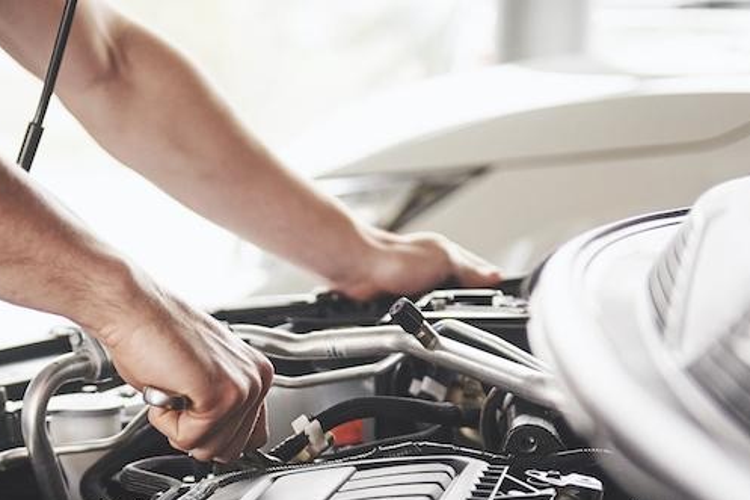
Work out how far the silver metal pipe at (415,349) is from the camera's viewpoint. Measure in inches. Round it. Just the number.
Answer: 55
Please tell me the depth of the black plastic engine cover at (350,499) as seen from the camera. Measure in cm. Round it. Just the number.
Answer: 118
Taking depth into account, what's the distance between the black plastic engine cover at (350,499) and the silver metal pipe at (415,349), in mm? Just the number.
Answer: 240
